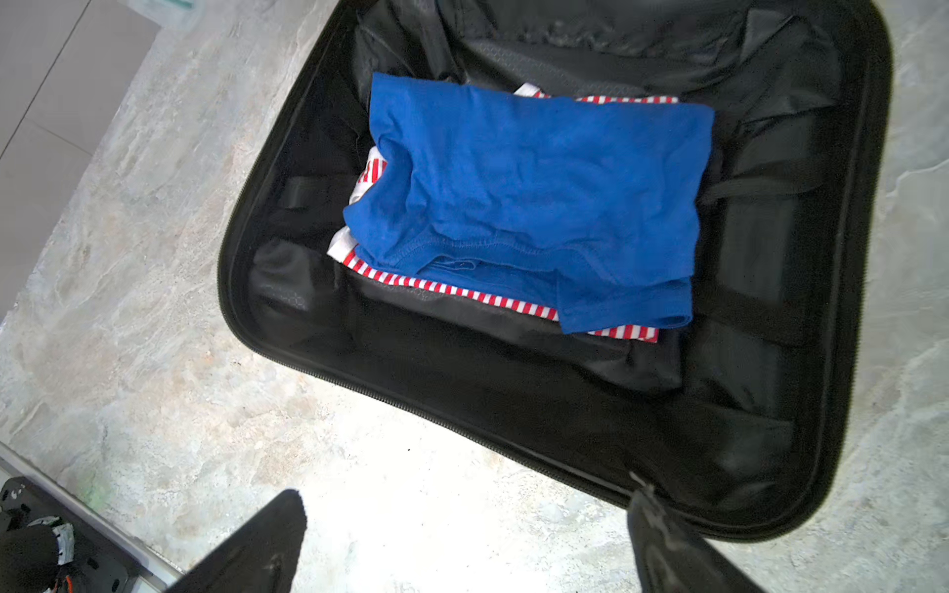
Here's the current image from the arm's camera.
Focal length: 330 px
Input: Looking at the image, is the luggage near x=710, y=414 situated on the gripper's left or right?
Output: Right.
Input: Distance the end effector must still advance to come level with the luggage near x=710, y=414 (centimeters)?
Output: 10.6 centimeters.
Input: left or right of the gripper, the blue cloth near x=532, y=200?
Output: Right.
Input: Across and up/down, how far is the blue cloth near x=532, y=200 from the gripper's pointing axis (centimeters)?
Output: Right 6.2 centimeters / up 4.7 centimeters.
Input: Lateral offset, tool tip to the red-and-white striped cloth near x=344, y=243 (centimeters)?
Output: Left 9.2 centimeters.
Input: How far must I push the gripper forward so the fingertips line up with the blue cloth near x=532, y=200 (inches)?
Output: 8.3 inches.
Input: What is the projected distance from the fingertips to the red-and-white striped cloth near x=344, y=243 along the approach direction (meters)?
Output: 0.216 meters.
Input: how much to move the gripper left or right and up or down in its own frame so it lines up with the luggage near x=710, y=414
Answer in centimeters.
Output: Right 17.0 centimeters / down 6.4 centimeters.
